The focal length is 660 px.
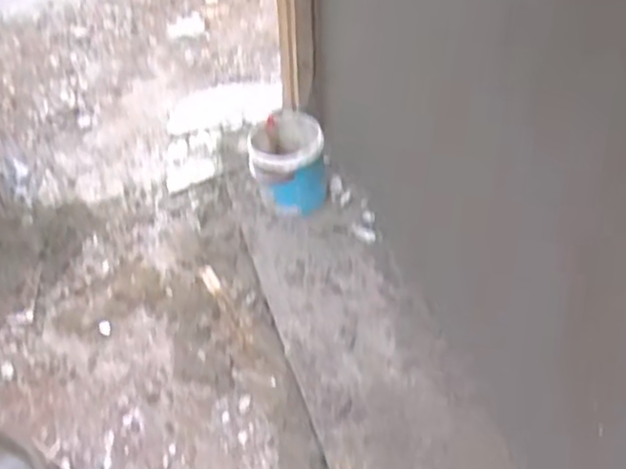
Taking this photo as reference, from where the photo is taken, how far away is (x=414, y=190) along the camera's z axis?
152.8 cm

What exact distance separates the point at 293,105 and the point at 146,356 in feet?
2.52

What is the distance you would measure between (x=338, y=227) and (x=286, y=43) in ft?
1.64

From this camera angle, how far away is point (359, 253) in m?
1.52

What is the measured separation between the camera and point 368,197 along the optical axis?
63.08 inches

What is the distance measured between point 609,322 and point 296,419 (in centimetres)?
64.0

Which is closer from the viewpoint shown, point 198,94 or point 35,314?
point 35,314

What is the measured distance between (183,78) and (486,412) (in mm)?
1485

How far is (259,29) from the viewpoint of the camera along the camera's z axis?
94.19 inches

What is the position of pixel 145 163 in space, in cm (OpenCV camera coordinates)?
(-47.1, -20.0, 184.8)

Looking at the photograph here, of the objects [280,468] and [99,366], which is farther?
[99,366]

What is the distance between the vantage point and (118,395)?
52.97 inches

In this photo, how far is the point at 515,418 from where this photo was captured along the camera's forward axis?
3.628 ft

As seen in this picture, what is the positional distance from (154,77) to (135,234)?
729 mm

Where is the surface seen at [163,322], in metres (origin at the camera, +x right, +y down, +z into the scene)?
(-0.332, 0.196, 1.461)

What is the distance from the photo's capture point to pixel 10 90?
2.15 metres

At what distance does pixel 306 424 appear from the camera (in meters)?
1.25

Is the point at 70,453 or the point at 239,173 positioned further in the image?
the point at 239,173

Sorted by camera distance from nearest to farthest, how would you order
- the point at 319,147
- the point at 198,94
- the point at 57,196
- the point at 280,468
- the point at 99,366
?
the point at 280,468, the point at 99,366, the point at 319,147, the point at 57,196, the point at 198,94

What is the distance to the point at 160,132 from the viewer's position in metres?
1.93

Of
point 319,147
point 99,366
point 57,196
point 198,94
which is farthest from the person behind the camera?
point 198,94

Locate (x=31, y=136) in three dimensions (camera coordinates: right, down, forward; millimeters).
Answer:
(-836, -290, 1947)

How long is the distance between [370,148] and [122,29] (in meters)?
1.30
